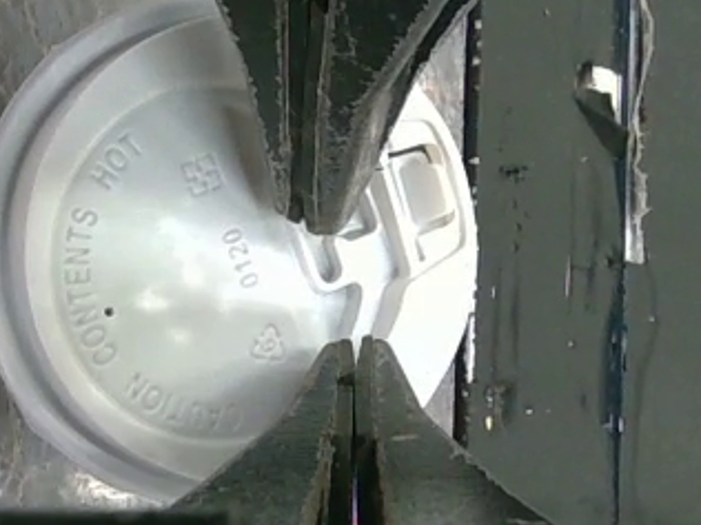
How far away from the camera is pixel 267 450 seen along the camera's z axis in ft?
0.322

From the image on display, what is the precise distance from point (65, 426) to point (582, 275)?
20.4 cm

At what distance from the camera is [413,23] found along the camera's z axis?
0.302ft

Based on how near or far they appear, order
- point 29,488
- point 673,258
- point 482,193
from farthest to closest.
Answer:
1. point 673,258
2. point 482,193
3. point 29,488

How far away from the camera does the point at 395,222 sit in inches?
5.97

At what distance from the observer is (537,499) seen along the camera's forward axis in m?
0.289

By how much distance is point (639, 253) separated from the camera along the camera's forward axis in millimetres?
303

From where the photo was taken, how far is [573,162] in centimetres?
29.4

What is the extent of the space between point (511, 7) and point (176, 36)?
0.572 feet

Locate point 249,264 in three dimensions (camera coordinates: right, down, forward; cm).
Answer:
(-1.6, 0.0, 14.2)

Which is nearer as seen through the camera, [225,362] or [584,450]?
[225,362]

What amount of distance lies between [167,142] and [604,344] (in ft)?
0.674

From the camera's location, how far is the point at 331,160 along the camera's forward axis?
0.122 meters

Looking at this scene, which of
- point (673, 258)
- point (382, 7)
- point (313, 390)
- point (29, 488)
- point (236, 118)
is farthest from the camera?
point (673, 258)

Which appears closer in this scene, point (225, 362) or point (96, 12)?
point (225, 362)

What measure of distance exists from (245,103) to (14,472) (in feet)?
0.436

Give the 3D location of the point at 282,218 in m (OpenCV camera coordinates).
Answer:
(-0.011, -0.007, 0.144)

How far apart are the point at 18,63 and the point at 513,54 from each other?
153mm

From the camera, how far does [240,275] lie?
0.141m

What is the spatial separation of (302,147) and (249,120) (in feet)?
0.073

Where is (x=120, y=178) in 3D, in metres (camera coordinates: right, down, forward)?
(-0.035, -0.013, 0.134)

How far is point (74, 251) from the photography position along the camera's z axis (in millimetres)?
131

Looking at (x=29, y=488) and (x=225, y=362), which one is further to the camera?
(x=29, y=488)
